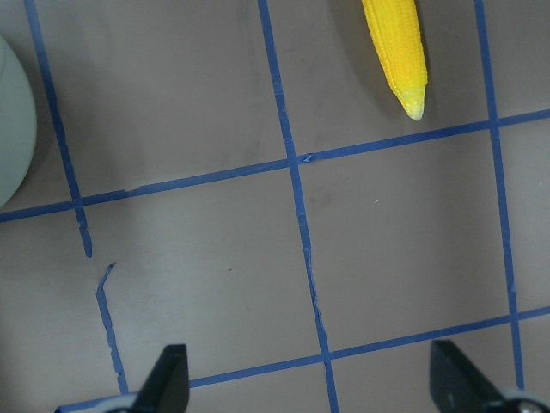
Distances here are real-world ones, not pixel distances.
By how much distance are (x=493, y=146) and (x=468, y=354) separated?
0.854 ft

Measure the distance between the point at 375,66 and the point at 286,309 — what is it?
0.298 meters

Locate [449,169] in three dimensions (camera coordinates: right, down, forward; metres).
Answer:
(0.203, -0.045, 0.466)

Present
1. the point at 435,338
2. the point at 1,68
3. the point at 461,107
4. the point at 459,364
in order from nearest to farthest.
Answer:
1. the point at 459,364
2. the point at 1,68
3. the point at 461,107
4. the point at 435,338

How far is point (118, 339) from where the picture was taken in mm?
472

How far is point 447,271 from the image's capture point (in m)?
0.485

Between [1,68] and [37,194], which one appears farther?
[37,194]

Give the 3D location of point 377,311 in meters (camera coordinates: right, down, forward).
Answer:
(0.124, 0.126, 0.487)

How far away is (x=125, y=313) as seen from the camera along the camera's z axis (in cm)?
46.8

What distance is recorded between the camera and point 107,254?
1.497 ft

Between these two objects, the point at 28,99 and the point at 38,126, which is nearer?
the point at 28,99

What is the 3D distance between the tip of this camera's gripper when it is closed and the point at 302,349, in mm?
348

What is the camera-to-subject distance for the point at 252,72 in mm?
437

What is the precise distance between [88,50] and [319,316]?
0.395m

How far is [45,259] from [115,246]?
81 mm

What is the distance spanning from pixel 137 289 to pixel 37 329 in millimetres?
126

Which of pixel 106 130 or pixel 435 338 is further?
pixel 435 338

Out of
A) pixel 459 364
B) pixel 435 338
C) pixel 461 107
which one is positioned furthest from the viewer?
pixel 435 338

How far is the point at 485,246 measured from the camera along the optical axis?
0.483 m

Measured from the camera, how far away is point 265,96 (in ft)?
1.449

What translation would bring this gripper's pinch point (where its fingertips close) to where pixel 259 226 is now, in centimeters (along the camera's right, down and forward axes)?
(-3.1, -3.6, 30.2)

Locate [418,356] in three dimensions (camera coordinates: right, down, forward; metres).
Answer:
(0.179, 0.186, 0.499)

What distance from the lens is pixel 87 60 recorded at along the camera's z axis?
42.5 cm

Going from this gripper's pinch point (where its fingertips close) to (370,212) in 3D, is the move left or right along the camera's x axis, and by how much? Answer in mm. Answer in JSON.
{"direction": "right", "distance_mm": 99}

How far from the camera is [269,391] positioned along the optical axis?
1.619 ft

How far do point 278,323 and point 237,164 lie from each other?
196mm

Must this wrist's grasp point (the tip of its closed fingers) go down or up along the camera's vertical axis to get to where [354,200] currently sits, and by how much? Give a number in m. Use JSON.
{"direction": "up", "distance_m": 0.067}
